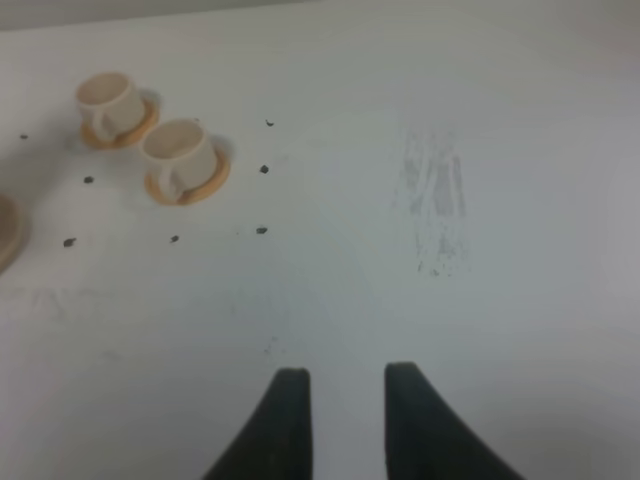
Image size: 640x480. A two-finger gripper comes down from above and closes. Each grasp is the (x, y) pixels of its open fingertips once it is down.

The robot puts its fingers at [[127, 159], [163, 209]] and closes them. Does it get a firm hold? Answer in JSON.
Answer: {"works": false, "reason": "slips"}

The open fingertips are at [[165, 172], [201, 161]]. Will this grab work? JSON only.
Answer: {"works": false, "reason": "too_narrow"}

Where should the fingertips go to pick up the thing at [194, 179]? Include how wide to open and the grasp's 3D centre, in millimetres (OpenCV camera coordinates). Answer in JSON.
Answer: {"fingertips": [[138, 181], [226, 151]], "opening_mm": 78, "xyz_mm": [-115, -66, 518]}

